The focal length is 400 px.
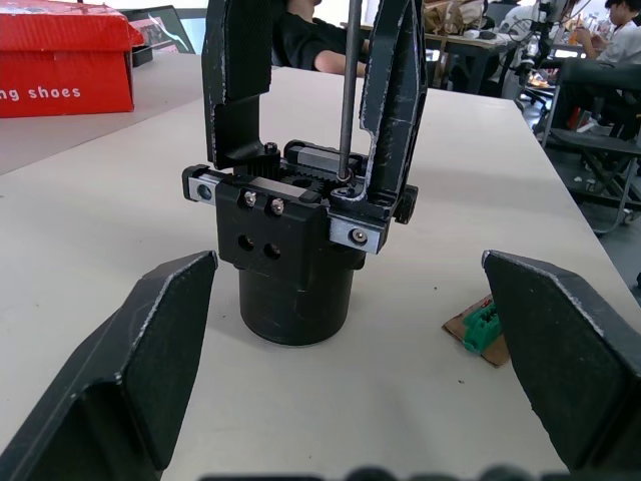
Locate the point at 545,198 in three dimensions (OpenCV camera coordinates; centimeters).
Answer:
(17.1, -3.1, 30.0)

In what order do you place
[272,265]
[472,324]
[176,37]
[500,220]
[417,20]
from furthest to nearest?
[176,37], [500,220], [472,324], [272,265], [417,20]

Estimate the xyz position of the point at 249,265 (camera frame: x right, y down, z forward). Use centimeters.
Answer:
(-2.3, 0.8, 13.1)

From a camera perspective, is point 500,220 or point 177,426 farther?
point 500,220

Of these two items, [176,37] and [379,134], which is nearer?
[379,134]

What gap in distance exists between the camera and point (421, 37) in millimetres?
102

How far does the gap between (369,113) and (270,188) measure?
3.7cm

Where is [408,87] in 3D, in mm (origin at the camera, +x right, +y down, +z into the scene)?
(23, -41, 106)

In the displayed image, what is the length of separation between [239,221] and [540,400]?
91mm

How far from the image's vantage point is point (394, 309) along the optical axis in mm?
182

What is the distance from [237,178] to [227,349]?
68 mm

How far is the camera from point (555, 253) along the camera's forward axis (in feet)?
0.769

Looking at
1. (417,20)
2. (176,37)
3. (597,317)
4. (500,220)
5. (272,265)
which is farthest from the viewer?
(176,37)

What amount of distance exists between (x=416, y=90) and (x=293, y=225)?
5.0 centimetres

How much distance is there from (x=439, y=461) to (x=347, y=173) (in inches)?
3.90

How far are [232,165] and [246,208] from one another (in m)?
0.029

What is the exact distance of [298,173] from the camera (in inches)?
5.99

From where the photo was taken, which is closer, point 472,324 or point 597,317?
point 597,317

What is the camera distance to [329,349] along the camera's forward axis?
0.159 m

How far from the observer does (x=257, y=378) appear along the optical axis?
0.474ft

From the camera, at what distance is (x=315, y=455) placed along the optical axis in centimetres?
12.2

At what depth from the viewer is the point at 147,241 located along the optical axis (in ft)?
0.696

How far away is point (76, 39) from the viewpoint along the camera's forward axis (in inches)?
13.57
